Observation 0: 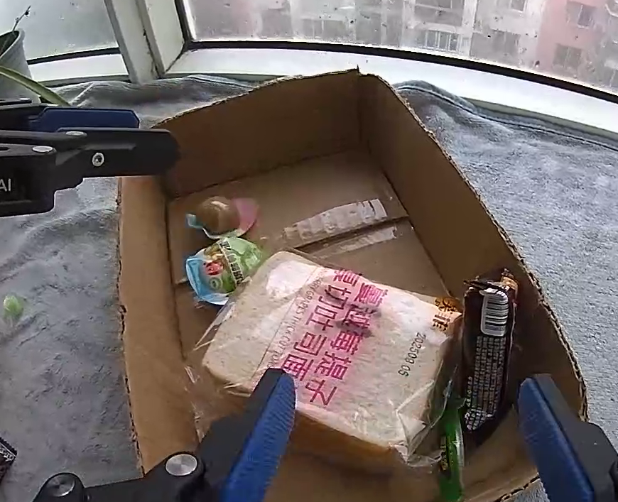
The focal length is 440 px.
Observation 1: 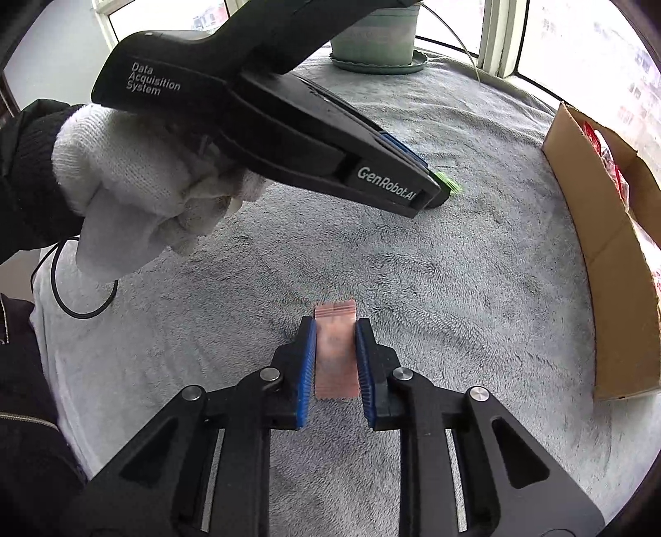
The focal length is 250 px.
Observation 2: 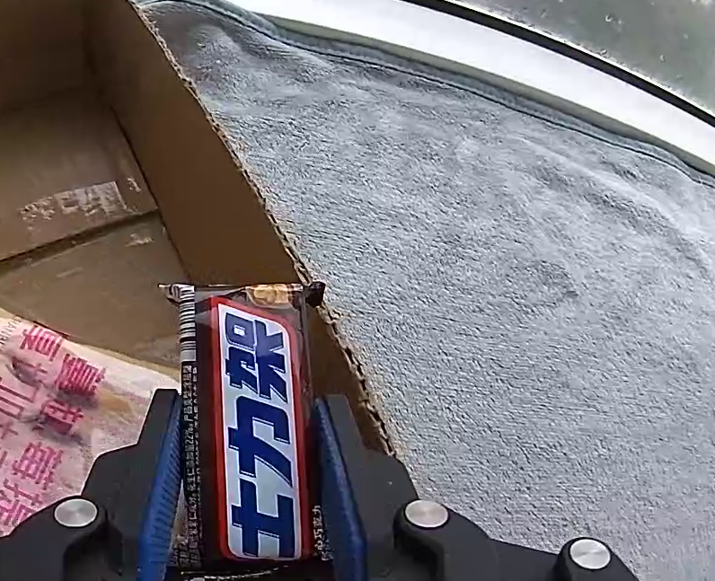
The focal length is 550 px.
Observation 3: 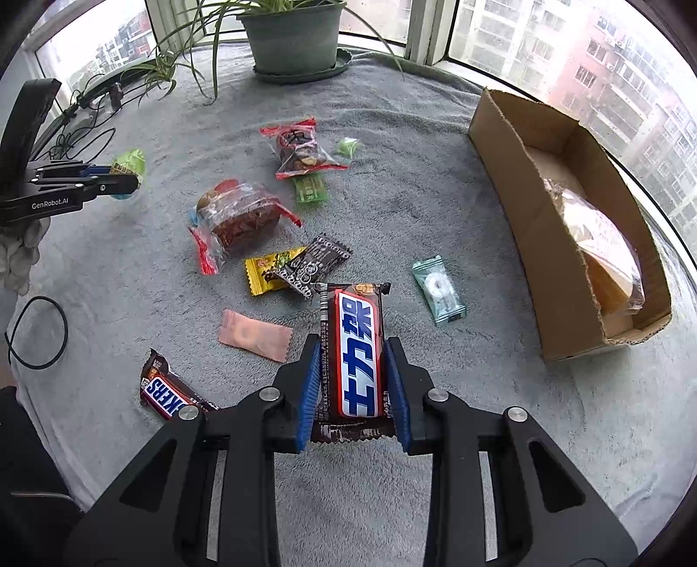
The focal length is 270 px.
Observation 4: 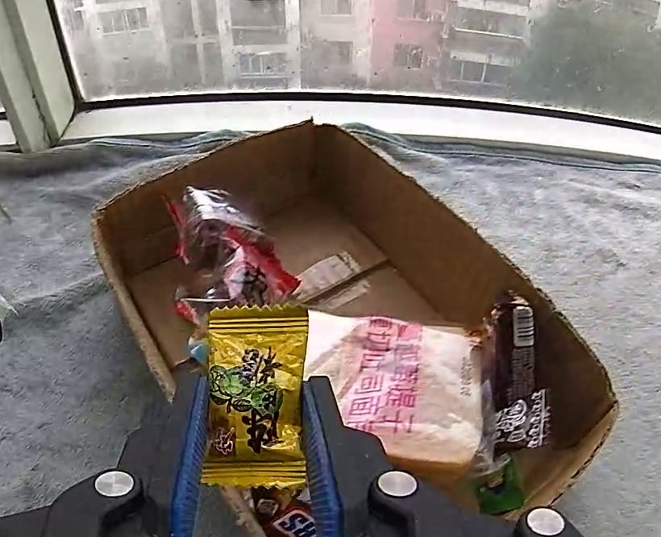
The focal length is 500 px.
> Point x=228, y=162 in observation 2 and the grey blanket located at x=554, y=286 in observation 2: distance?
6.5 inches
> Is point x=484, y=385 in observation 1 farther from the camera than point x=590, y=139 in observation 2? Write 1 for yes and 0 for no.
0
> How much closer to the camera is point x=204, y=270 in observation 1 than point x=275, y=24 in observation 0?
8.8 inches
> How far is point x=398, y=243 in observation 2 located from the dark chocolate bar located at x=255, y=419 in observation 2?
5.5 inches
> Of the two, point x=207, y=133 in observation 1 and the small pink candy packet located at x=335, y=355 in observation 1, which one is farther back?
the small pink candy packet located at x=335, y=355 in observation 1
